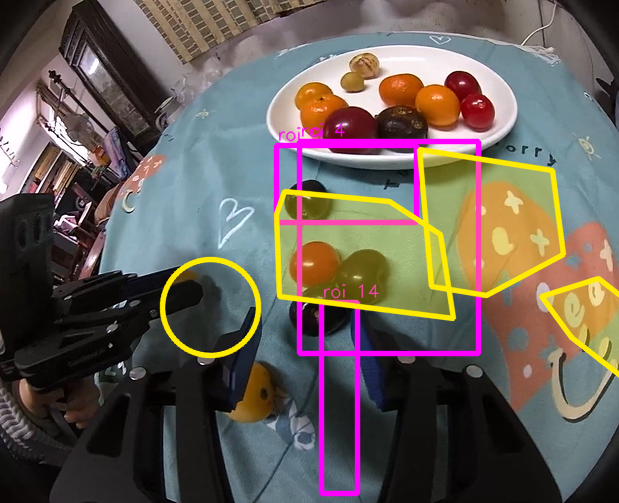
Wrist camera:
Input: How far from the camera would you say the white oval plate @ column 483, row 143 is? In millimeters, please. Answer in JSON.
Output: {"value_mm": 108}
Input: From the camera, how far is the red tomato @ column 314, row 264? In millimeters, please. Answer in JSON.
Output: {"value_mm": 136}
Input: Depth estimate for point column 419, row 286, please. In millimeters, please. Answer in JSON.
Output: {"value_mm": 121}
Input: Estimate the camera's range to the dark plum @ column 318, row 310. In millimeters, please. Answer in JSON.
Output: {"value_mm": 119}
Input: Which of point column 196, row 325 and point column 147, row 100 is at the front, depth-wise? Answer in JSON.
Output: {"value": "point column 196, row 325"}
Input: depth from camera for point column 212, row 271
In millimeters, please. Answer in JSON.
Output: {"value_mm": 189}
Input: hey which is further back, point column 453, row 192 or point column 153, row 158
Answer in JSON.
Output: {"value": "point column 153, row 158"}
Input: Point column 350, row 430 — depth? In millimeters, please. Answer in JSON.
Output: {"value_mm": 101}
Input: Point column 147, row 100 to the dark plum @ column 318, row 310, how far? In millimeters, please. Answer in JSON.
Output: {"value_mm": 1623}
